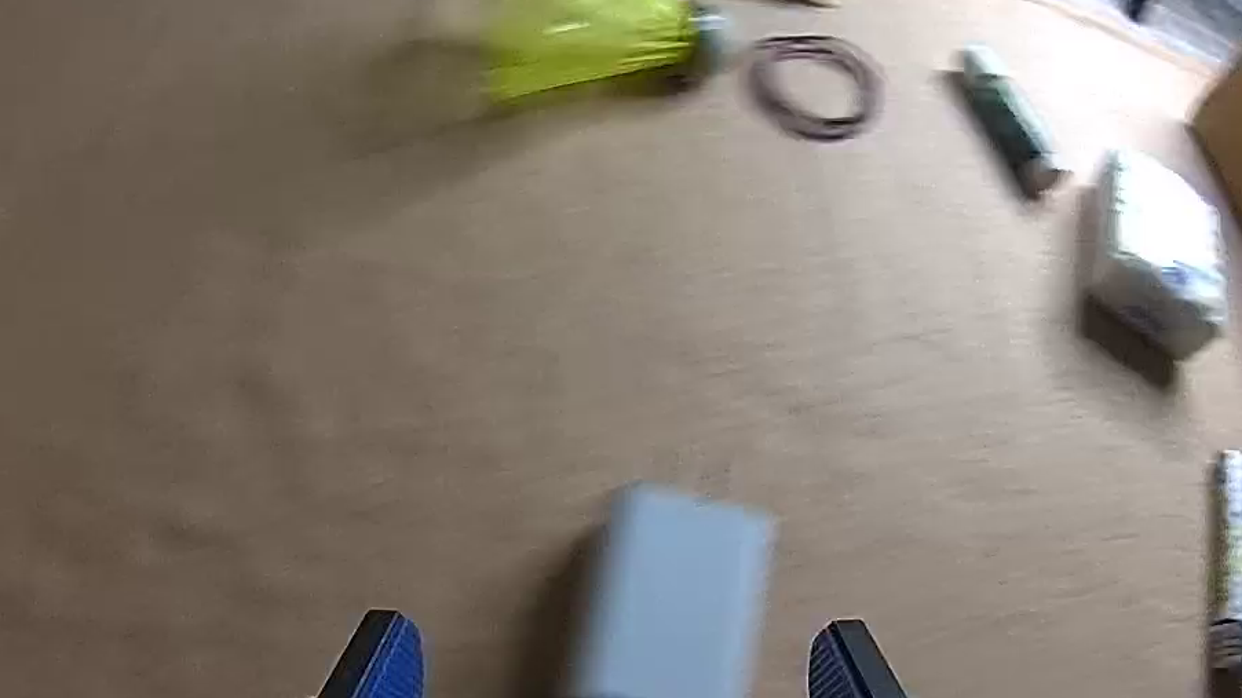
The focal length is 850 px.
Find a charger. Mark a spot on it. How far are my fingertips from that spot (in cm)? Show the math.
Where the fingertips would meet: pixel (613, 625), depth ≈ 13.1 cm
Charger: pixel (675, 625), depth ≈ 16.6 cm
Forward = object depth - fingertip depth = 16.6 - 13.1 = 3.5 cm
Right of the fingertips ≈ 1.2 cm
Down from the fingertips ≈ 1.0 cm
Straight-line distance = sqrt(forward^2 + right^2 + down^2) = sqrt(3.5^2 + 1.2^2 + 1.0^2) = 3.8 cm
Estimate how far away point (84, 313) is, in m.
0.196
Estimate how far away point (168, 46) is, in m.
0.246
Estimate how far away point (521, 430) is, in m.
0.205
